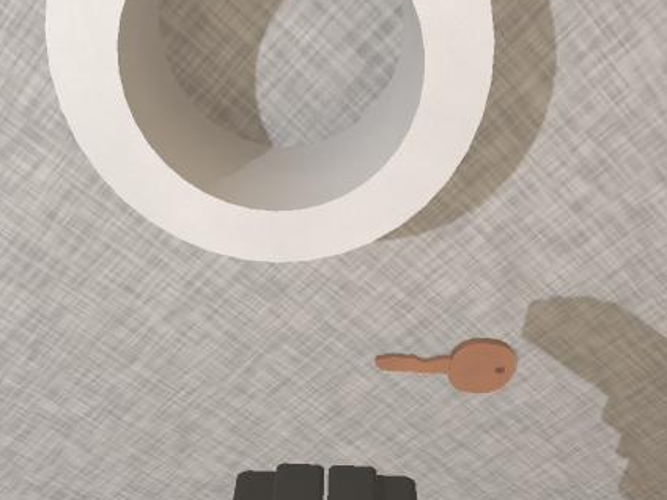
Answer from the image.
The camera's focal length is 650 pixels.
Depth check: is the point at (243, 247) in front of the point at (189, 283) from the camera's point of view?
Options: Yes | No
Yes
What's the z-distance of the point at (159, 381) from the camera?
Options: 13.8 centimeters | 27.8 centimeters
27.8 centimeters
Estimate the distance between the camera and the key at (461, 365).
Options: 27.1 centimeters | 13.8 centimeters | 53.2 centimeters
27.1 centimeters
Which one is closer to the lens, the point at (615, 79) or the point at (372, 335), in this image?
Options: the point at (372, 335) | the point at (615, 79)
the point at (615, 79)
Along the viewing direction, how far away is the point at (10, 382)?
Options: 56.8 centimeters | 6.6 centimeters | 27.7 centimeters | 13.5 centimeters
27.7 centimeters
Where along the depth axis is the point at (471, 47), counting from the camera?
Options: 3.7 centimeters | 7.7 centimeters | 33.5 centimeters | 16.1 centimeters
16.1 centimeters
